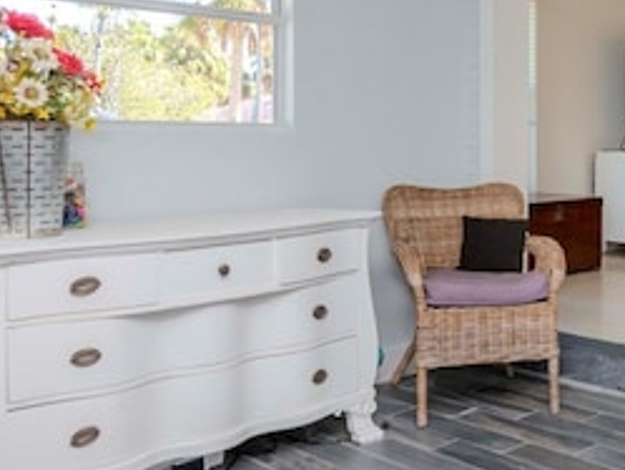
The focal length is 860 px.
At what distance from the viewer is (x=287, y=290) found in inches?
121

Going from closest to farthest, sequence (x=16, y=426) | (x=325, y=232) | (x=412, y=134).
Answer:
(x=16, y=426)
(x=325, y=232)
(x=412, y=134)

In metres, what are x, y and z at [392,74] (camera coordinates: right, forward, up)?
(0.38, 3.94, 0.75)

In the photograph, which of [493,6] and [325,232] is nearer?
[325,232]

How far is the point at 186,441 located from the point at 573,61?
4759 millimetres

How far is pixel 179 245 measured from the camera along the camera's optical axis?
2.79m

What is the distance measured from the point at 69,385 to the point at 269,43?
5.46ft

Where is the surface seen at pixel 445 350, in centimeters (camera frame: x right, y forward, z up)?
(53, 339, -45)

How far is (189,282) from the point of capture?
2.84 metres

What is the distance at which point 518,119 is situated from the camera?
425 centimetres

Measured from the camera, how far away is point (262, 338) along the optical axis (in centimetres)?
306

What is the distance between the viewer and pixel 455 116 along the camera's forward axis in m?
4.20

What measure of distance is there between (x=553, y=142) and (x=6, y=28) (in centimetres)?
464

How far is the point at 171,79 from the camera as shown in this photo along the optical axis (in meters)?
3.41

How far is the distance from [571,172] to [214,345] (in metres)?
4.43

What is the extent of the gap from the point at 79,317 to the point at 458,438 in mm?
1420

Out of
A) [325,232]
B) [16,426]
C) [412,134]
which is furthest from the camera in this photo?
[412,134]

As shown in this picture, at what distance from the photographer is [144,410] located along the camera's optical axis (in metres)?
2.81

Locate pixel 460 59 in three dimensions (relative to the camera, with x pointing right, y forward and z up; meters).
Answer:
(0.74, 4.17, 0.88)

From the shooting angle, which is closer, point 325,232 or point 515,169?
point 325,232

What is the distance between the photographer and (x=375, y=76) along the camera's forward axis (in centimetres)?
388

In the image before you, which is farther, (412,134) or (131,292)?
(412,134)

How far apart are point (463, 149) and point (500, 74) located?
42 cm
